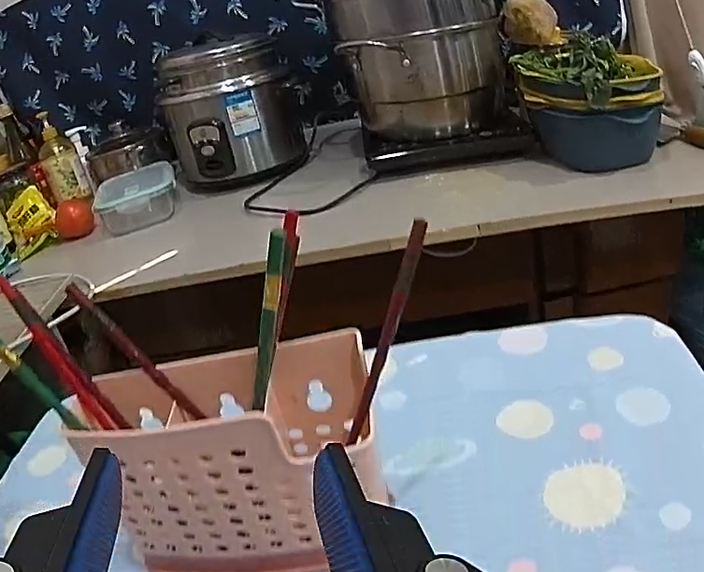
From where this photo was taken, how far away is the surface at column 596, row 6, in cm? Roughly 99.1 cm.
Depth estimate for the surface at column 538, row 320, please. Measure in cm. 93.8 cm, roughly.
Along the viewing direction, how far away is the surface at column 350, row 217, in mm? It's about 803 mm away.
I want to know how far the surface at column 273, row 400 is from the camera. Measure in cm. Its depth is about 35.6 cm.
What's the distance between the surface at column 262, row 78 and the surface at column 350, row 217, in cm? It comes to 33.6 cm.
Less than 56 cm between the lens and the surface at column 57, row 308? no
